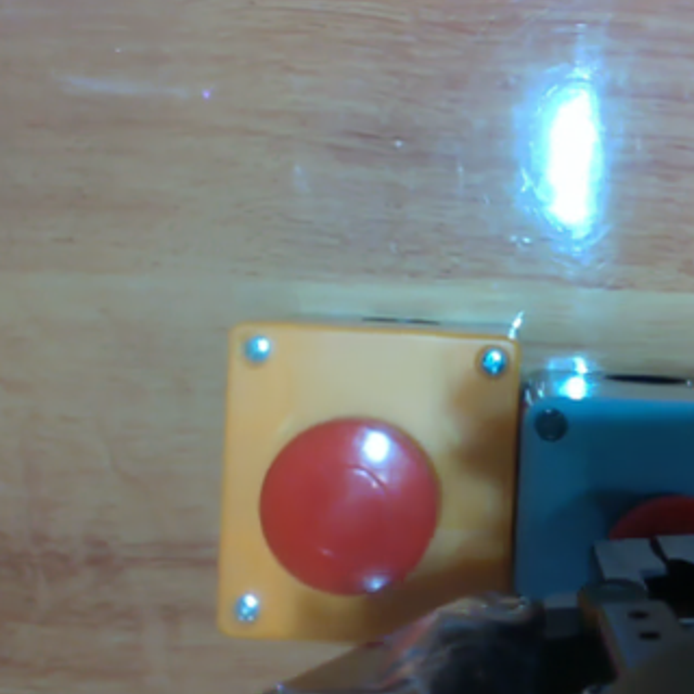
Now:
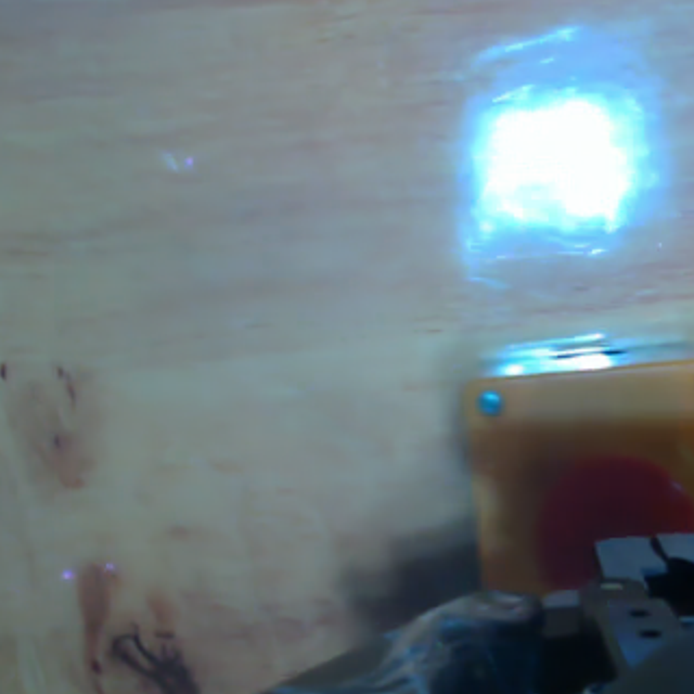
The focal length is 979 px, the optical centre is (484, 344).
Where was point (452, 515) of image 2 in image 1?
hidden
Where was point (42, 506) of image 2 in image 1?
out of view
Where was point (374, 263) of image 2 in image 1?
[199, 193]
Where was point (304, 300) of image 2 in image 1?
[121, 221]
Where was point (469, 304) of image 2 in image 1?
[294, 251]
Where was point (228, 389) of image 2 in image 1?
[29, 303]
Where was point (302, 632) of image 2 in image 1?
[72, 569]
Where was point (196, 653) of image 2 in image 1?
out of view
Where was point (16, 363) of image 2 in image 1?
out of view
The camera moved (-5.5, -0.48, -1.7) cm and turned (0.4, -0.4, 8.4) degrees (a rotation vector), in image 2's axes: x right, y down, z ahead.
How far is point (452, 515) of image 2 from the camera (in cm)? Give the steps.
Match in image 1: hidden, so can't triangulate
Depth by eye ≈ 32.5 cm
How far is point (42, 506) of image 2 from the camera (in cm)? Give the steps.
Match in image 1: out of view, so can't triangulate
Depth by eye ≈ 33.0 cm
